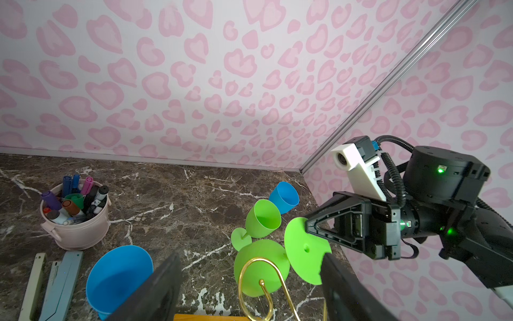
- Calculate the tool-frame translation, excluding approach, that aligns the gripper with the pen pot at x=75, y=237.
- left 34 cm / down 19 cm
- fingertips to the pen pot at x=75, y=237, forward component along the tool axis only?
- 18 cm
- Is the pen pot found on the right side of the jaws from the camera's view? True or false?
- false
